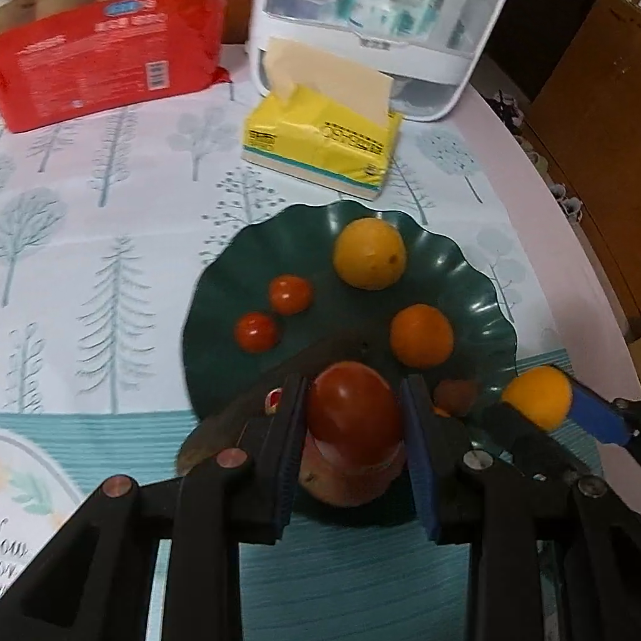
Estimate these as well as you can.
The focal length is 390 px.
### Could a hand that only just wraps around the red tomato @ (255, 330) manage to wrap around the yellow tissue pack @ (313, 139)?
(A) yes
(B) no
B

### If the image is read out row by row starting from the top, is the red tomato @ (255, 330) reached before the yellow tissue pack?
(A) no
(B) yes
A

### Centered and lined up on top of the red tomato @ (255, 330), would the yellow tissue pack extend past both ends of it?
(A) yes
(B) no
A

